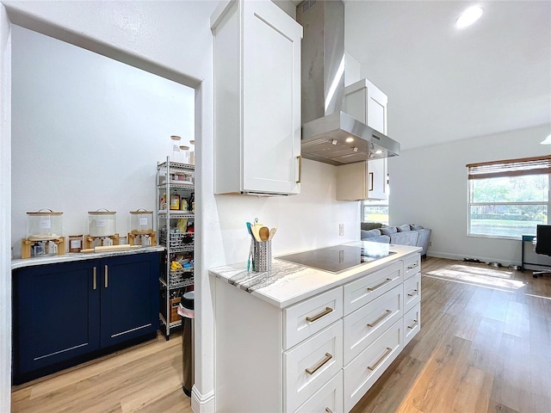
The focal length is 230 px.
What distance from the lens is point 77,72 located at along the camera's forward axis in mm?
2273

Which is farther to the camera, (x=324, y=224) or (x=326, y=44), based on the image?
(x=324, y=224)

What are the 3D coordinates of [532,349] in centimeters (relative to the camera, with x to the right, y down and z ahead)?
(228, 127, 206)

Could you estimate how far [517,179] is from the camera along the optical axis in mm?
4828

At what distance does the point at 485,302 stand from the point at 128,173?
15.4 feet

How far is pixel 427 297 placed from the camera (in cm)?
323

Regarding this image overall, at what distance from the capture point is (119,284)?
79.3 inches

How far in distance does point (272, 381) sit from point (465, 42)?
3391 millimetres

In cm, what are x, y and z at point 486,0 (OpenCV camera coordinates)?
(172, -168, 189)

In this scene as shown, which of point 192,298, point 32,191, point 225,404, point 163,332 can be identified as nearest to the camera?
point 225,404

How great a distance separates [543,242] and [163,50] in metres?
6.22

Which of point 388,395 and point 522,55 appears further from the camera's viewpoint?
point 522,55

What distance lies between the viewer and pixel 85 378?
1.74 m

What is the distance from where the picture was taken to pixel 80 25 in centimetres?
102

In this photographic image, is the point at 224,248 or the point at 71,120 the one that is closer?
the point at 224,248

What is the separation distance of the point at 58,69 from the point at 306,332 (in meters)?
3.07

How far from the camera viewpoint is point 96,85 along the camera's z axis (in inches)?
92.9

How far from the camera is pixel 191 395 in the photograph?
1.51 m

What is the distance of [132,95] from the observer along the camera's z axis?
2.56 meters

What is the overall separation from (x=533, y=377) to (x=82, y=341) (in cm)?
348

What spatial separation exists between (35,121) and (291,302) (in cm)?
269

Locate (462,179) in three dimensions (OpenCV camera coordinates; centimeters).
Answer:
(439, -64, 544)

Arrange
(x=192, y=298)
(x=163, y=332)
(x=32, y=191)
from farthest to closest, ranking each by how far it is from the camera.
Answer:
(x=163, y=332)
(x=32, y=191)
(x=192, y=298)
